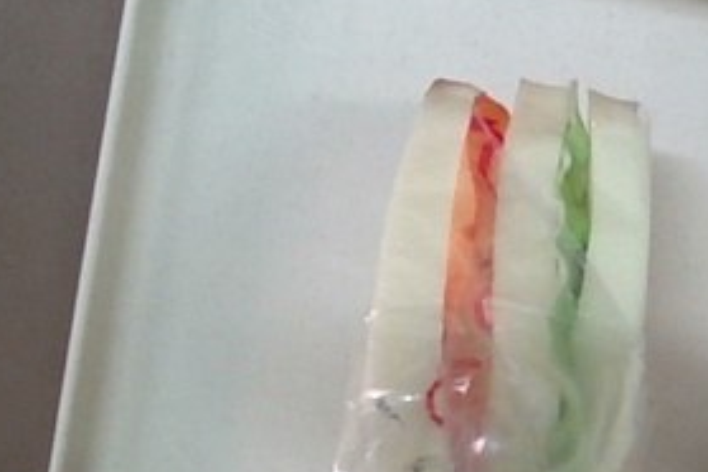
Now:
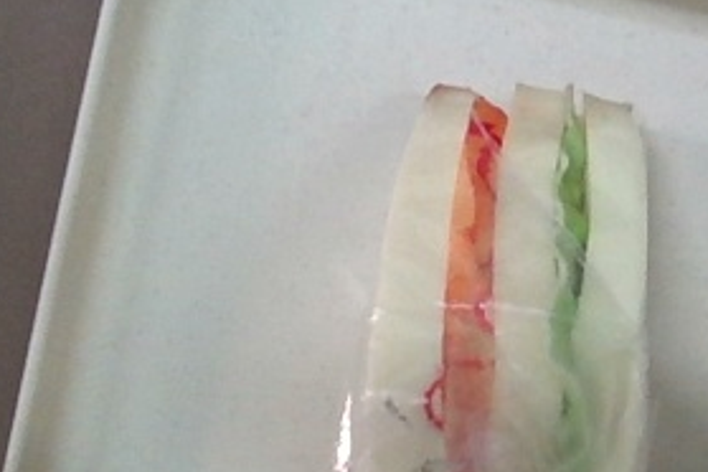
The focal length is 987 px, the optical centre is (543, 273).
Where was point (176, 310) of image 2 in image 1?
[204, 282]
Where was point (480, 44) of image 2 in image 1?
[474, 28]
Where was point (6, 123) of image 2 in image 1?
[36, 114]
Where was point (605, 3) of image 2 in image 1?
out of view
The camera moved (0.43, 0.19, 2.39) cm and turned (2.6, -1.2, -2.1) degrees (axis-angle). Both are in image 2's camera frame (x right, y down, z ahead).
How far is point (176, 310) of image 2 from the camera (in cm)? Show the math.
In image 1: (204, 282)
Lens distortion: small
With the camera's turn undone = (204, 282) rotated by (-2.6, 1.2, 2.1) degrees = (226, 315)
Parallax in x = 226 - 176 = 50 px
Pixels from centre = 226 - 543 = -317 px
Depth = (focal length * move right - pixels from centre * move ahead) / parallax = (987 * 0.43 - (-317) * 2.39) / 50 = (424.41 - (-757.63)) / 50 = 1182.04 / 50 = 23.6 cm
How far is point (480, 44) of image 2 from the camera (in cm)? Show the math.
In image 1: (474, 28)
Lens distortion: small
With the camera's turn undone = (474, 28) rotated by (-2.6, 1.2, 2.1) degrees = (503, 73)
Parallax in y = 73 - 44 = 29 px
Pixels from centre = 73 - 273 = -200 px
Depth = (focal length * move down - pixels from centre * move ahead) / parallax = (987 * 0.19 - (-200) * 2.39) / 29 = (187.53 - (-478)) / 29 = 665.53 / 29 = 22.9 cm
